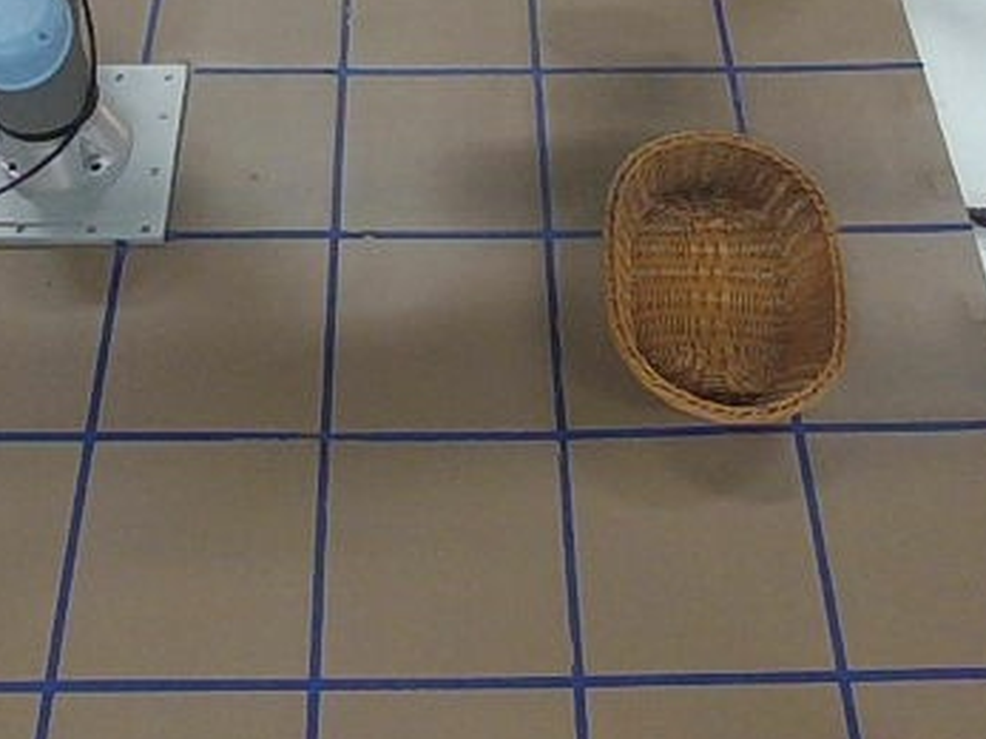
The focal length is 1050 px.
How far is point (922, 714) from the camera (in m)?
0.929
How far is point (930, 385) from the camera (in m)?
1.081
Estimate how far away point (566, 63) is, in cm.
129.9
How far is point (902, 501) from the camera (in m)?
1.024
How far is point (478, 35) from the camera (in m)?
1.326
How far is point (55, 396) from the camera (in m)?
1.084
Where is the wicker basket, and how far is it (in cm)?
(726, 274), 112.8 cm
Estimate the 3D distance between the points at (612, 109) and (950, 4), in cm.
56.1
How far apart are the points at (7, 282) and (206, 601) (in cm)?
42.8
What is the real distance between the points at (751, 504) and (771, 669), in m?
0.154
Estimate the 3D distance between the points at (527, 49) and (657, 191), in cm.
27.0
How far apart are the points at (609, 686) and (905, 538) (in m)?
0.323
